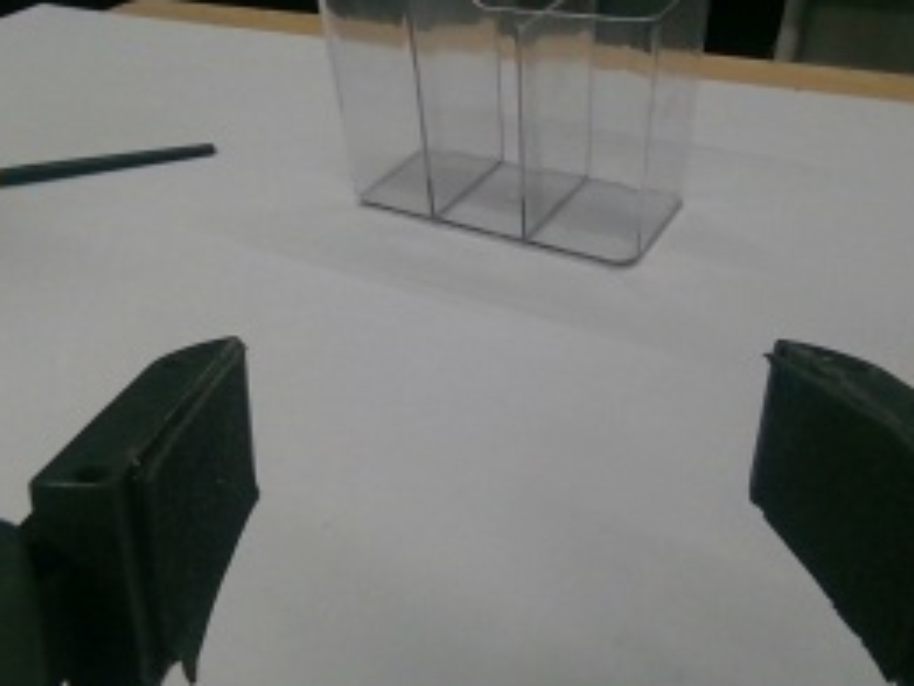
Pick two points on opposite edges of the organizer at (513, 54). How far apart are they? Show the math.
Real size ≈ 12.9 cm
Opposite edges: (341, 101), (691, 109)
Size in pixels = √((691 − 341)² + (109 − 101)²) = 350 px
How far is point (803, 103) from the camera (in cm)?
36.6
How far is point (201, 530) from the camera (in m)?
0.083
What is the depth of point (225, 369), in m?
0.091
